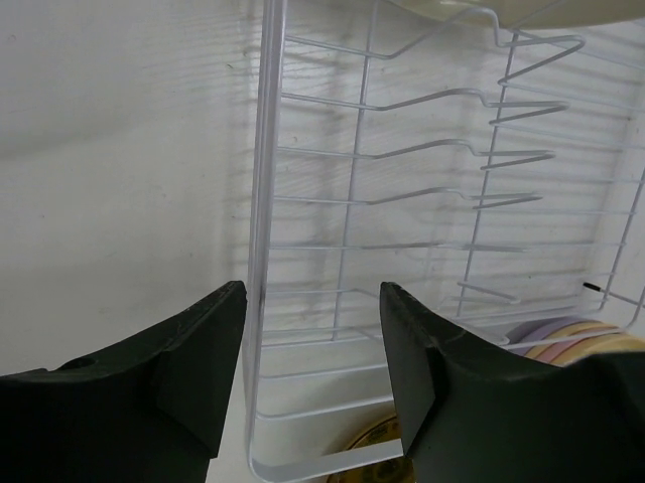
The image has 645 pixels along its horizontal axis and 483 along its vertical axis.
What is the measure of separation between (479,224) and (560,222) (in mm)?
103

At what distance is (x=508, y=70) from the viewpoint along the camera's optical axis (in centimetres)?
29.9

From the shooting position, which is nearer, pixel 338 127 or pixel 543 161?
pixel 338 127

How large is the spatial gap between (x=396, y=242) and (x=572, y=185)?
19.2 cm

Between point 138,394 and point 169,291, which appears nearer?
point 138,394

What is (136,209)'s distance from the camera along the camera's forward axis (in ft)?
0.767

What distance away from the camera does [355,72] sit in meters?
0.258

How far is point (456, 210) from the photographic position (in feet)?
1.060

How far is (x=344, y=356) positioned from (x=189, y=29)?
0.834 ft

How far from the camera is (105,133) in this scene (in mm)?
216

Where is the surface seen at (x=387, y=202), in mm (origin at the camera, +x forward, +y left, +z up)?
(297, -47, 33)

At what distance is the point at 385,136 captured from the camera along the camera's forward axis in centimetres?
28.0

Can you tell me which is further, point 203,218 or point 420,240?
point 420,240

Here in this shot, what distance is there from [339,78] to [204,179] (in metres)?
0.108

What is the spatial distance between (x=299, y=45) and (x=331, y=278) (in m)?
0.159

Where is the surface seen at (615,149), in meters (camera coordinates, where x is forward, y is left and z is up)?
(0.372, -0.277, 0.093)

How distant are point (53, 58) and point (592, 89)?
397 mm

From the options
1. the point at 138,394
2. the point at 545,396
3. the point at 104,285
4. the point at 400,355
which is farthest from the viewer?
the point at 104,285

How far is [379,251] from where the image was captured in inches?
12.10

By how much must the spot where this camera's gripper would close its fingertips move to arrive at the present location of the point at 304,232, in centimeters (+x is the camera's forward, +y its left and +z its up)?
(12.9, 0.9, 2.6)

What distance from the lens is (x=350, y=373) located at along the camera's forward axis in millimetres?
334

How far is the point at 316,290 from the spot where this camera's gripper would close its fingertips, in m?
0.148

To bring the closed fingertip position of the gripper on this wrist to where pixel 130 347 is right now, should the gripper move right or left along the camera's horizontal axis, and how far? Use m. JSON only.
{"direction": "left", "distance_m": 0.037}

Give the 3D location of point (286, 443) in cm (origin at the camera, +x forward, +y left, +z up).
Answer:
(33.0, 3.2, -16.5)

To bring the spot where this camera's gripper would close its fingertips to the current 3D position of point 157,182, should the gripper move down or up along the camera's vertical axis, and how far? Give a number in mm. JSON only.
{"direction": "up", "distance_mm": 55}

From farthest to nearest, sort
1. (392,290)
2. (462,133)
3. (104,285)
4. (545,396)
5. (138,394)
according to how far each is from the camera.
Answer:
(462,133), (104,285), (392,290), (138,394), (545,396)

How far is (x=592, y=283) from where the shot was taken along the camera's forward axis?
421mm
